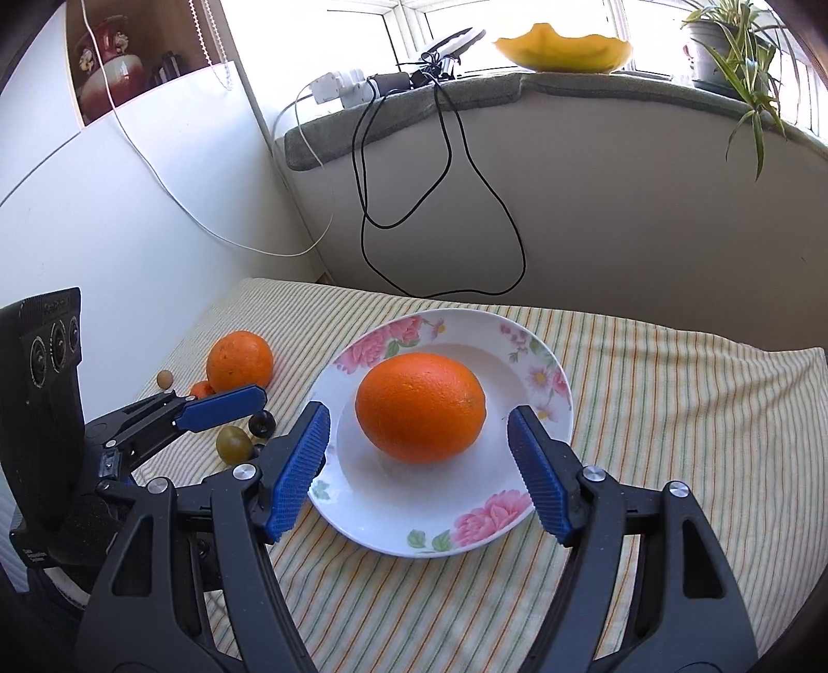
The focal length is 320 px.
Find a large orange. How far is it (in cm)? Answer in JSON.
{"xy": [420, 405], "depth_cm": 15.6}
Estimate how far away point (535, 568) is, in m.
0.124
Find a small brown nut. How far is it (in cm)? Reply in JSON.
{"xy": [165, 377], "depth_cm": 32.7}
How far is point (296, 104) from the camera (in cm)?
46.1
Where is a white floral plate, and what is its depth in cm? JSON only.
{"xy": [446, 508], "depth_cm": 15.5}
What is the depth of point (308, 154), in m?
0.452
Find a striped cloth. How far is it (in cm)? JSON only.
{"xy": [648, 438], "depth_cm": 15.3}
